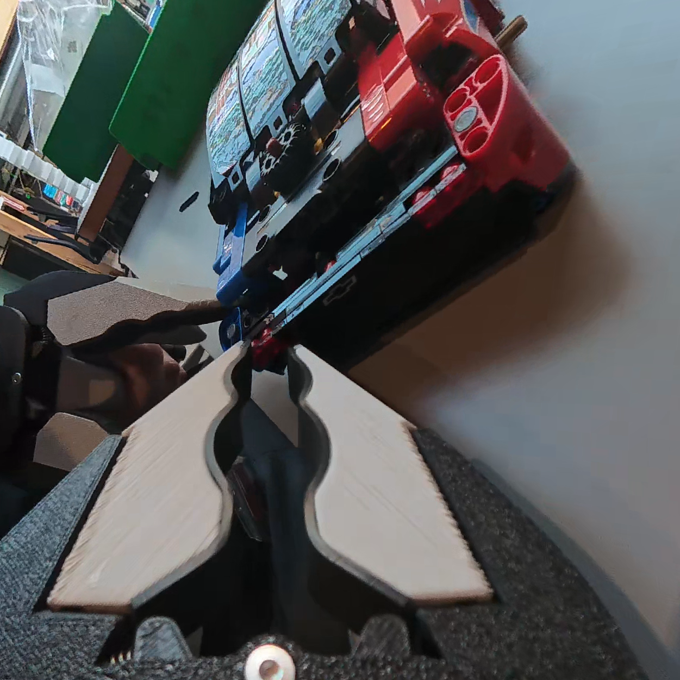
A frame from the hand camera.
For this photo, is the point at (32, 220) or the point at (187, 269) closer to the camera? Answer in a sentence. The point at (187, 269) is closer to the camera.
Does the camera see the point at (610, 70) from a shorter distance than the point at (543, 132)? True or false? False
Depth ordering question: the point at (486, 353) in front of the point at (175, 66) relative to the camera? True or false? True
